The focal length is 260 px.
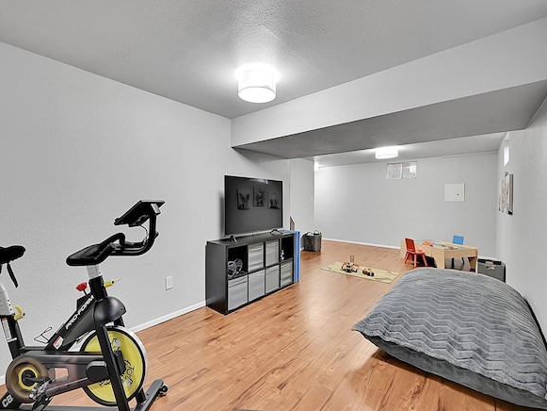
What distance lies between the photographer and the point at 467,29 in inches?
63.9

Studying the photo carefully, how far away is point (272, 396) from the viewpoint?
5.71 feet

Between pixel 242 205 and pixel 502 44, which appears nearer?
pixel 502 44

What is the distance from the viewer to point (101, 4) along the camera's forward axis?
1453 mm

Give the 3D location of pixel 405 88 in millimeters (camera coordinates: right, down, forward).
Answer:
(1008, -894, 2018)

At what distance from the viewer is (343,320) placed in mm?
2868

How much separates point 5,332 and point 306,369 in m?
1.96

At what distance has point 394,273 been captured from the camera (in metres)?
4.65

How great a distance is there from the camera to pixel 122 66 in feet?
7.00

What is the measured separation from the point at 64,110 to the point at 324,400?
9.47 feet

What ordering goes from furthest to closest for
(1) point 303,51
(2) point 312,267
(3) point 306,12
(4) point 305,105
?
1. (2) point 312,267
2. (4) point 305,105
3. (1) point 303,51
4. (3) point 306,12

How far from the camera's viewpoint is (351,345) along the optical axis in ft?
7.76

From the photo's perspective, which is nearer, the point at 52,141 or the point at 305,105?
the point at 52,141

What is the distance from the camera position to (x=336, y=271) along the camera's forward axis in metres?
4.80

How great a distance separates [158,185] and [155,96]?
0.90 metres

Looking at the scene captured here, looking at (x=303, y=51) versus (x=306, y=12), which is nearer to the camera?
(x=306, y=12)

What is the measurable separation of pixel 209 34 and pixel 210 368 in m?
2.40

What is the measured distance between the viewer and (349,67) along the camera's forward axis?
208cm

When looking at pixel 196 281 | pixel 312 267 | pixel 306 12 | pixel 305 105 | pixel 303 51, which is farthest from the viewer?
pixel 312 267

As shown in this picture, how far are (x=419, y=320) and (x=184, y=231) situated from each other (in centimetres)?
241

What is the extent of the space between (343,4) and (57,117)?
221 cm

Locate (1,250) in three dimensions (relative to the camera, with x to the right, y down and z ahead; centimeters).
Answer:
(-151, 25, 145)

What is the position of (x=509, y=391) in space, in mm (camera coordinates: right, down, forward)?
(1419, 1118, 1565)
